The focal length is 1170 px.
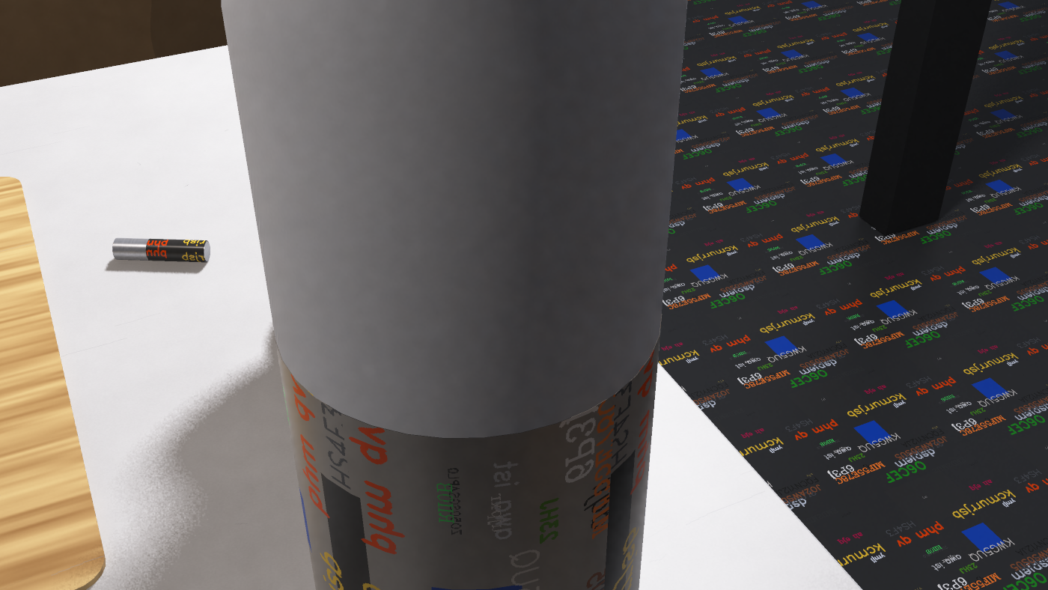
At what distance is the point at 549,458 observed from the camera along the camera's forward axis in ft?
0.792

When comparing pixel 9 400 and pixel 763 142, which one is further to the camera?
pixel 763 142

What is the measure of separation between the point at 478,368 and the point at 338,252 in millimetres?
34

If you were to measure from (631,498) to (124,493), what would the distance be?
0.783ft

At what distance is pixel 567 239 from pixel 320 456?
8.1cm

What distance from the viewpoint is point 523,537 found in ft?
0.828

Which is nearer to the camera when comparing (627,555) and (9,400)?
(627,555)

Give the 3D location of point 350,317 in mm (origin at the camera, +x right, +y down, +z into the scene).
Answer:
(-33, 4, 221)

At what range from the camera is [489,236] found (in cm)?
20.5

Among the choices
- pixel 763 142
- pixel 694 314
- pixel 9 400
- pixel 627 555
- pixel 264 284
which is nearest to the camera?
pixel 627 555

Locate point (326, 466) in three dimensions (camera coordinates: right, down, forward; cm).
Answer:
(-4.3, 3.7, 25.4)

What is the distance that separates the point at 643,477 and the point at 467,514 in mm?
52

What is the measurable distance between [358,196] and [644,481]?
11.6cm

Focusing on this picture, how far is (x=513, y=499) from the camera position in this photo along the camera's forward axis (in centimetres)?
24.5

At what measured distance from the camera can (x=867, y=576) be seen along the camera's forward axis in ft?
5.032

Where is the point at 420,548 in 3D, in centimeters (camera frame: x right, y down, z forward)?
(-2.2, 5.5, 25.4)

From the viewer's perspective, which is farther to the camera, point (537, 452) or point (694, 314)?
point (694, 314)

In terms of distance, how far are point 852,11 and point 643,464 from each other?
2998 millimetres

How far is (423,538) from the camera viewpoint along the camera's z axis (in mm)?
252

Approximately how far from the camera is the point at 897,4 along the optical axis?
3085 millimetres

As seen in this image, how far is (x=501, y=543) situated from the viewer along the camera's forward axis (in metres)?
0.252

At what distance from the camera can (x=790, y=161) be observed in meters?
2.417

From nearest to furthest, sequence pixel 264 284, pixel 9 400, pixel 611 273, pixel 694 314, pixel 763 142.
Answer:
pixel 611 273, pixel 9 400, pixel 264 284, pixel 694 314, pixel 763 142
